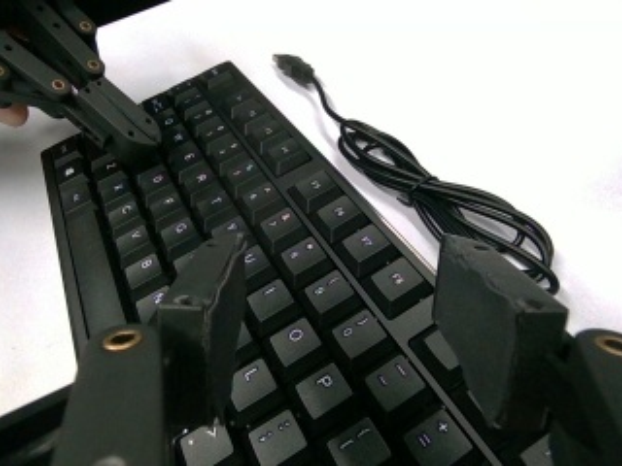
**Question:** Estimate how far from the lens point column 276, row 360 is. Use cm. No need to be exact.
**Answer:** 14 centimeters

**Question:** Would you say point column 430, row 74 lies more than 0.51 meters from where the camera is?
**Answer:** no

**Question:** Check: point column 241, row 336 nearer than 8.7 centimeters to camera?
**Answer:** no

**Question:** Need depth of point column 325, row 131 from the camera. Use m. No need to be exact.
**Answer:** 0.24 meters

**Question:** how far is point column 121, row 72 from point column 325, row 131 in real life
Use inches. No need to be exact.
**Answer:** 7 inches

